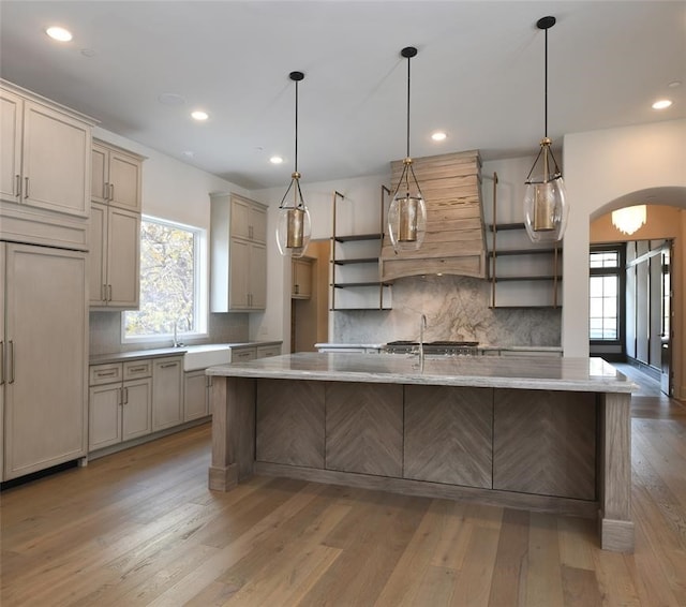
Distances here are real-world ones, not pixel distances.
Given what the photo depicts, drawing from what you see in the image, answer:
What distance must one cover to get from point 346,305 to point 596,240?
518cm

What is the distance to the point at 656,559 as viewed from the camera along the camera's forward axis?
237cm

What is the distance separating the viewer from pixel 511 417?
9.78 feet

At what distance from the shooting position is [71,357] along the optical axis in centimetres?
369

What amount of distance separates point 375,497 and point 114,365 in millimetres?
2512

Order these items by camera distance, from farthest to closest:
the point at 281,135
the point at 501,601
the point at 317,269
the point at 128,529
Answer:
1. the point at 317,269
2. the point at 281,135
3. the point at 128,529
4. the point at 501,601

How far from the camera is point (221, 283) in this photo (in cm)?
609

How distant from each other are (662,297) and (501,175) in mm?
4033

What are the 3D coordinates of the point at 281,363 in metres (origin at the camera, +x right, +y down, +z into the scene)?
(-0.42, 0.41, 3.36)

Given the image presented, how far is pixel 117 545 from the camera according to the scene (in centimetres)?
250

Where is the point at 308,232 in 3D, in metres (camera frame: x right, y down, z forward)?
(-0.25, -0.50, 3.46)

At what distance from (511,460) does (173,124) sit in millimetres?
4122

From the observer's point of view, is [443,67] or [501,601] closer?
[501,601]

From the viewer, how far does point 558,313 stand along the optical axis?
563 centimetres

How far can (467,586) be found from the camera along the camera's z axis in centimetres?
212

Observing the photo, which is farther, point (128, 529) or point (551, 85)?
point (551, 85)

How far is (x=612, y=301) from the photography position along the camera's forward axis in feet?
40.8

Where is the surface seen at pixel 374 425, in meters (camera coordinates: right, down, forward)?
(0.21, 0.82, 3.28)

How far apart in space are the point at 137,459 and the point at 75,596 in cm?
209

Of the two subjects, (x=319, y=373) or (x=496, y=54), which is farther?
(x=496, y=54)

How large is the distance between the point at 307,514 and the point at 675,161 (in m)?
4.64

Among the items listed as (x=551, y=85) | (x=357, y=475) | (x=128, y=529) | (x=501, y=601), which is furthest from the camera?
(x=551, y=85)

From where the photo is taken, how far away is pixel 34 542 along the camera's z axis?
2.54 meters
